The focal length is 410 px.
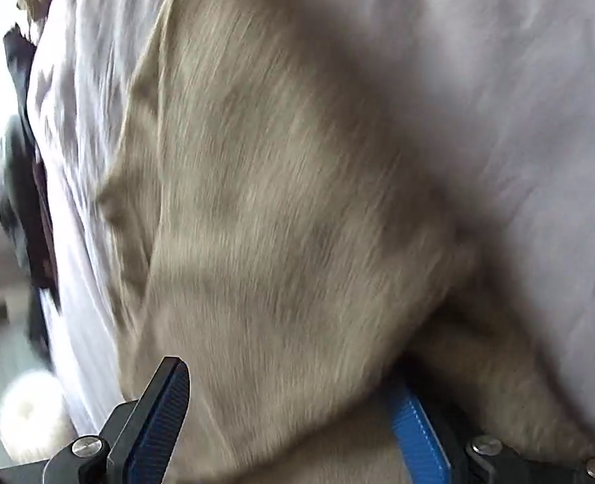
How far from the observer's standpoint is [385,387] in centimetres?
10.2

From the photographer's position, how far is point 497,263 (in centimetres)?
8.0

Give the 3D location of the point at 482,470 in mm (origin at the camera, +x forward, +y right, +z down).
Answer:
(66, 36, 44)

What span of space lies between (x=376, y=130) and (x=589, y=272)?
0.056m

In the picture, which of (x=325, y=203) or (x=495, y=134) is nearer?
(x=495, y=134)

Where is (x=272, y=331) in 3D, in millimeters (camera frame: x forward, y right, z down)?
(125, -8, 28)

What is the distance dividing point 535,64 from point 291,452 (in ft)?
0.503

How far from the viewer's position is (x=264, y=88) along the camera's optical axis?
107 mm

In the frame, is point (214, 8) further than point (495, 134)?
Yes

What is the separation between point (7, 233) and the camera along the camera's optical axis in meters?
0.847

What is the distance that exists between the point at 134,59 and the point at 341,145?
14.9 centimetres

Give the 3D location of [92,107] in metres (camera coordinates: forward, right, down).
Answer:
(0.241, -0.136, -0.091)

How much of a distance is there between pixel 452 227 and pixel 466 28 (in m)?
0.043

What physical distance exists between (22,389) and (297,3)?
5.166 ft

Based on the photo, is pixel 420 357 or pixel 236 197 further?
pixel 236 197

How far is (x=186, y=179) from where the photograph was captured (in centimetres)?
14.2

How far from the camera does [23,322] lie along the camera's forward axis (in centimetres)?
148.5

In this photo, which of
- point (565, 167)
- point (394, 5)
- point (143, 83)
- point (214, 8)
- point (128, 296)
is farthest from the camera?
point (128, 296)

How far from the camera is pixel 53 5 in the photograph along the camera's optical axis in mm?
407

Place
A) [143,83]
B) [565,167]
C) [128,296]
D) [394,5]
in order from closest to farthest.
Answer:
[565,167]
[394,5]
[143,83]
[128,296]

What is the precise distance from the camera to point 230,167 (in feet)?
0.403

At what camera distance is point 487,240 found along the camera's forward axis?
0.267 ft

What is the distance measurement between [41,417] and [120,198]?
1.308 m
